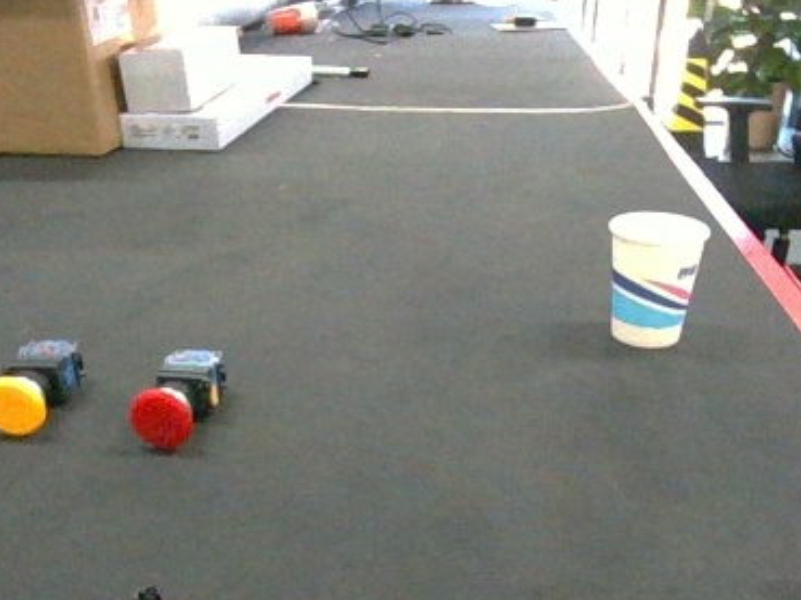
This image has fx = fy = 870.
At its longest, the paper cup located at (657,248) measures roughly 10.4 centimetres.
For the paper cup located at (657,248), the width is 5.9 centimetres.
As the crow flies, the dark matting located at (516,583) to the white box located at (271,76) is 125.5 centimetres.
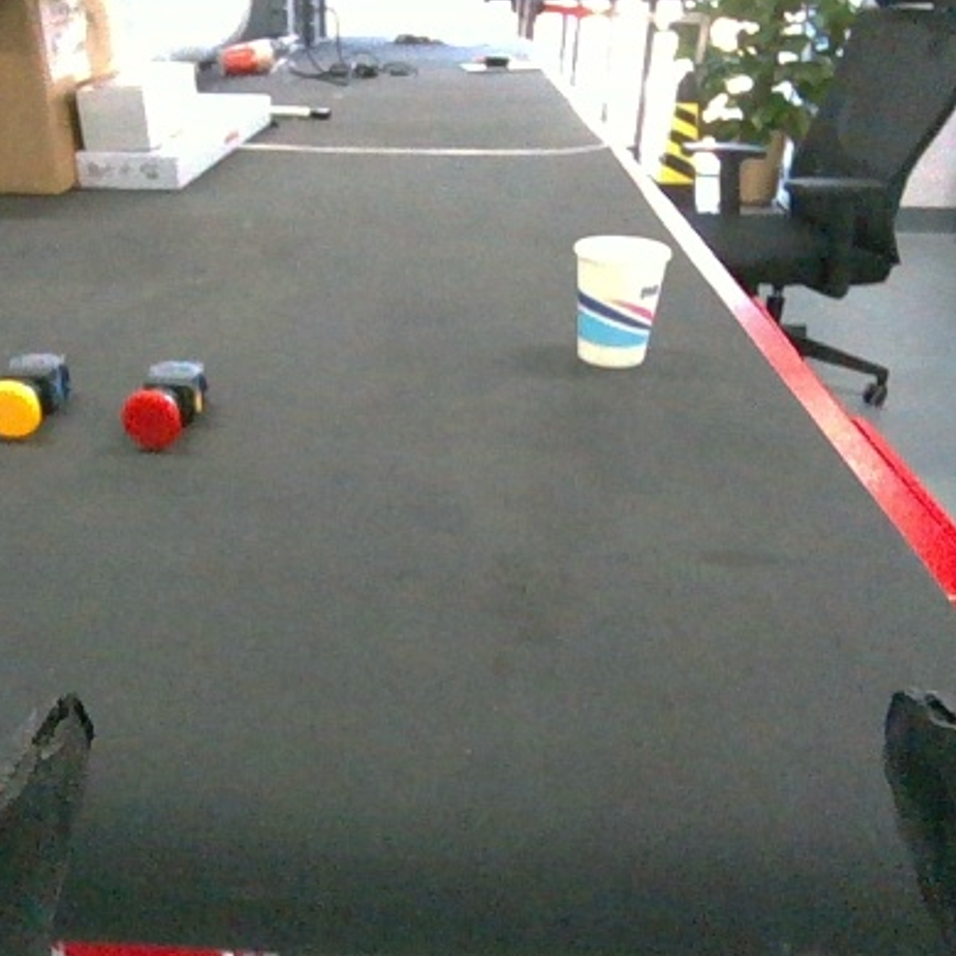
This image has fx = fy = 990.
As the crow flies, the yellow button located at (13,409) to the white box located at (224,119) is 104.3 centimetres.
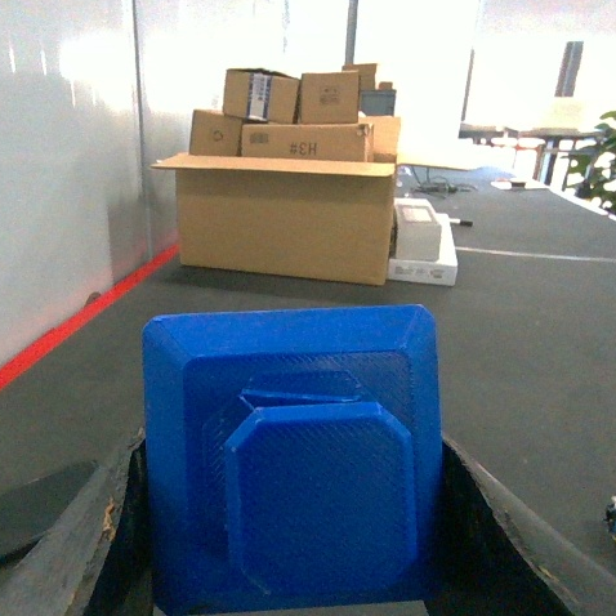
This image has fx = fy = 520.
As the crow flies, the cardboard box located at (260,94) to the white box located at (436,273) is 53.2 centimetres.
